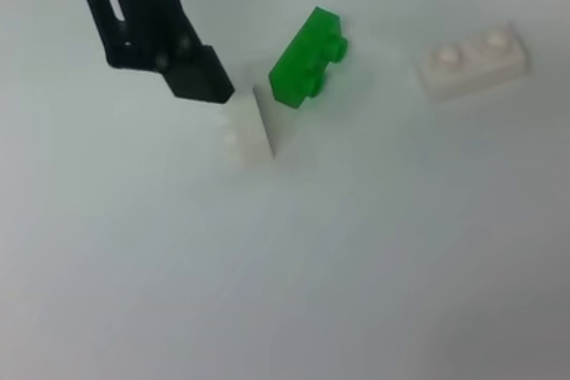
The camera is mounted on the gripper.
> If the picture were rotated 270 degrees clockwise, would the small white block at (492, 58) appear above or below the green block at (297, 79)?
Above
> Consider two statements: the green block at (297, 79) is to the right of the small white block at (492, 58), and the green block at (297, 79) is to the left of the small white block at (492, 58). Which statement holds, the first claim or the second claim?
The second claim
